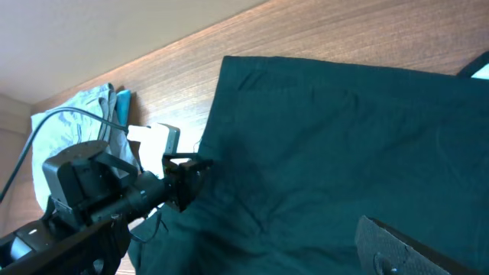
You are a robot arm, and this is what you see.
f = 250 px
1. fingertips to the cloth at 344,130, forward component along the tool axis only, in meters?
Something like 0.264 meters.
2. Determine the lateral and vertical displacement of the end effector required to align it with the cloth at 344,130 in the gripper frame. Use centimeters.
You'd move 14.8 centimeters to the right and 7.1 centimeters down.
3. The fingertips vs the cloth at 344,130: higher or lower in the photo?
In the photo, the fingertips appear lower than the cloth at 344,130.
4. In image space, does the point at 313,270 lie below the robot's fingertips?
Yes.
